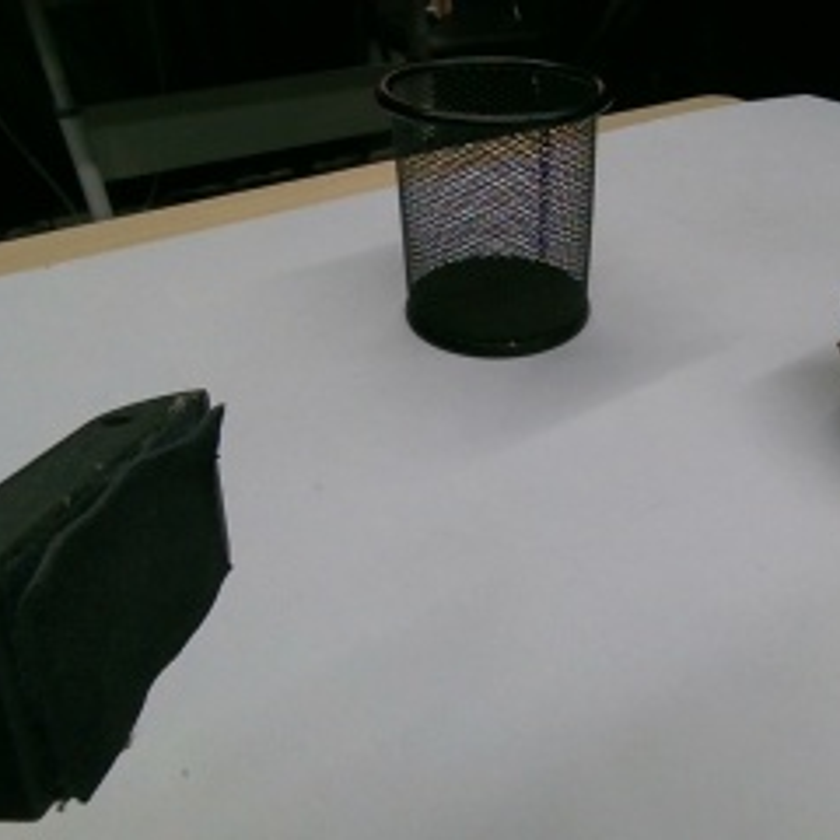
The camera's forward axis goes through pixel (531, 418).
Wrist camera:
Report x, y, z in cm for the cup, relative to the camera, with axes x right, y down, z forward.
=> [-2.5, -9.7, 25.9]
